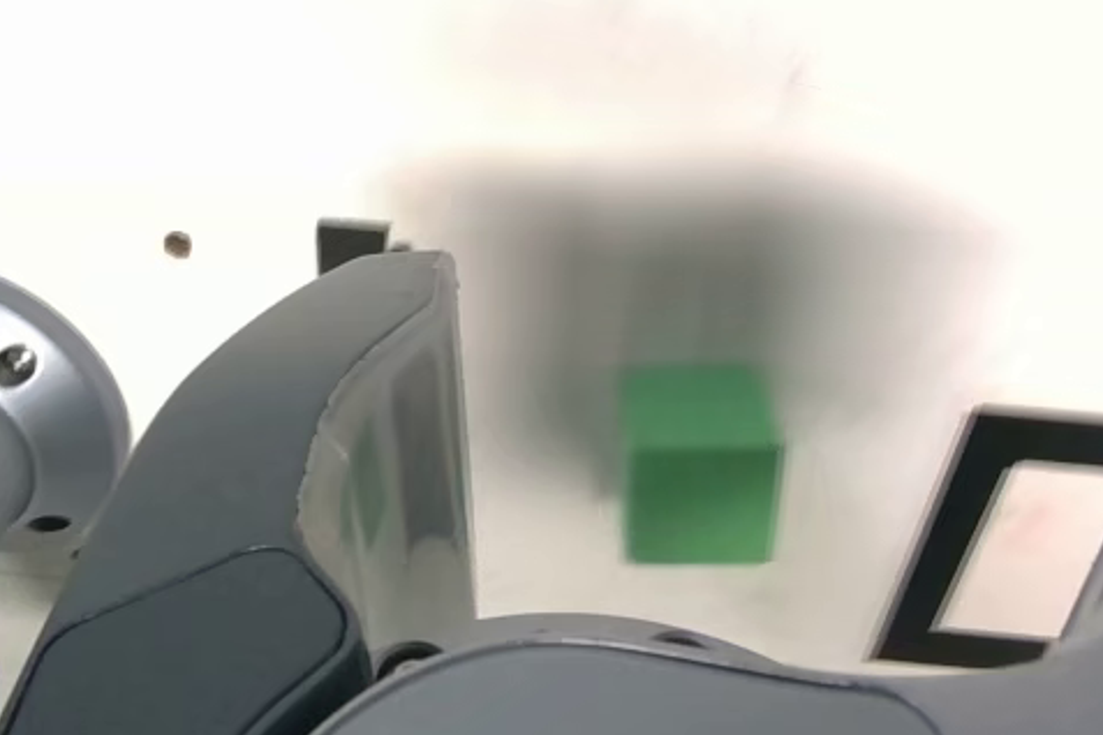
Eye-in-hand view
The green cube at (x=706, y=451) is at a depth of 23 cm.
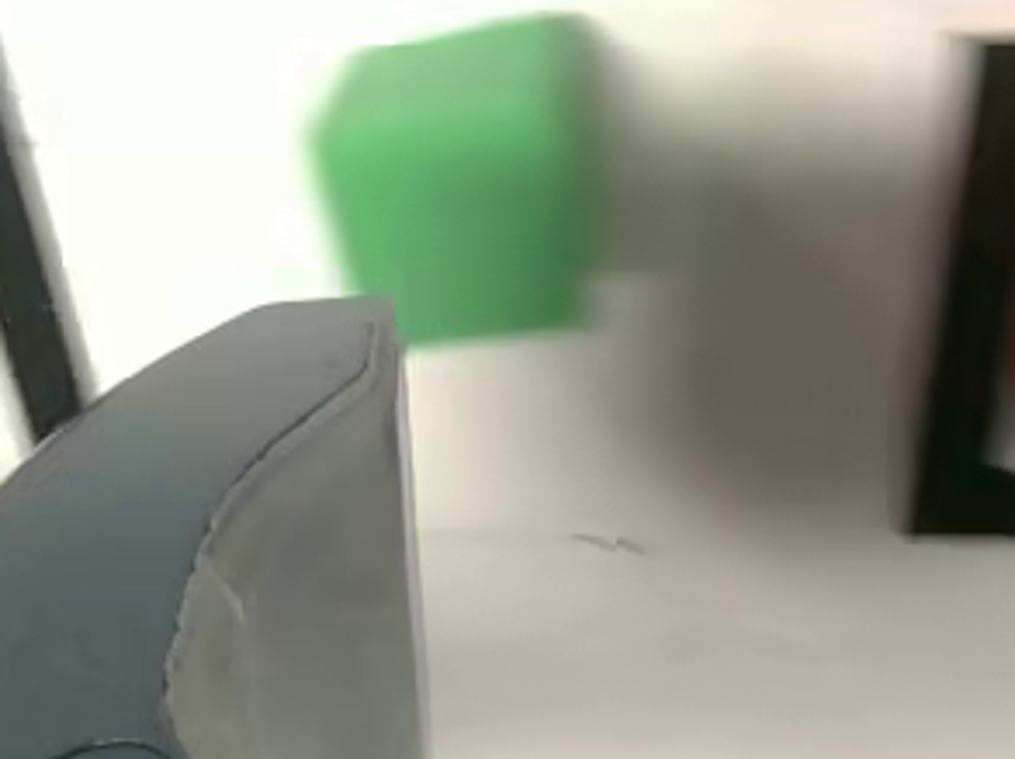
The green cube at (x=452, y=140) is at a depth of 20 cm.
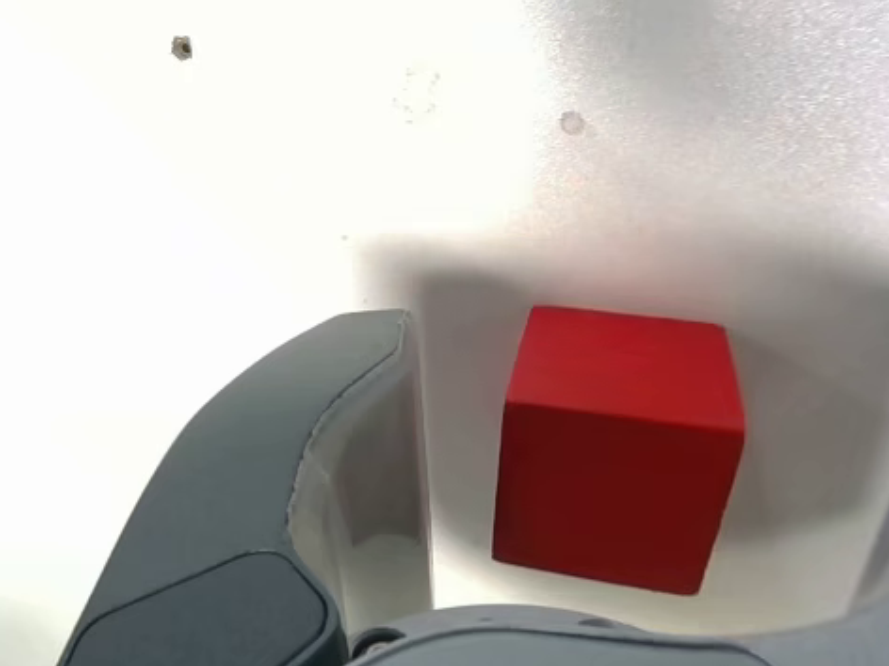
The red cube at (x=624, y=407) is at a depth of 12 cm.
